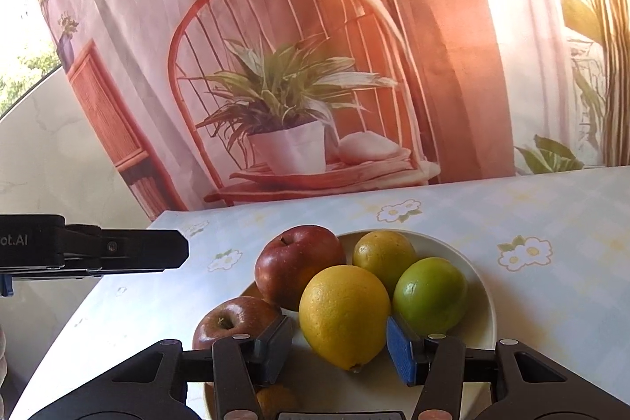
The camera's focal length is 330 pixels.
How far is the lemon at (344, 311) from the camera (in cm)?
19.5
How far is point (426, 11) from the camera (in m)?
0.312
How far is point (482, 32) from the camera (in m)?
0.309
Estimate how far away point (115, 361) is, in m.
0.292
